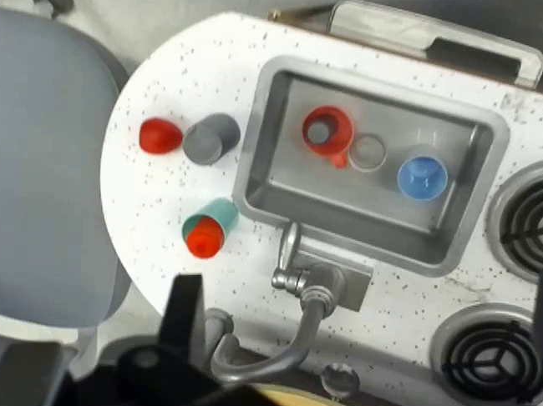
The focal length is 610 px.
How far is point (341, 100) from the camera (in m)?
0.678
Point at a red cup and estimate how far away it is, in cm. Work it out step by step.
Pixel: (342, 125)
Opposite edges: (302, 128), (352, 141)
Apparent size = sqrt((352 - 302)**2 + (141 - 128)**2) = 52 px
True size ~ 5.4 cm
Depth = focal length * true size / apparent size = 610 * 5.4 / 52 = 63.3 cm
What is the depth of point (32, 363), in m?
0.106
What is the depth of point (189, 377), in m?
0.107
